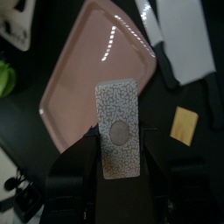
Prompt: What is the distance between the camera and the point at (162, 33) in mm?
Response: Approximately 215mm

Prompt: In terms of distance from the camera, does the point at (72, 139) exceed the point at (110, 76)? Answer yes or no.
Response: Yes

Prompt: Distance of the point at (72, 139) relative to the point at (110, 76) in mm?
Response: Approximately 136mm

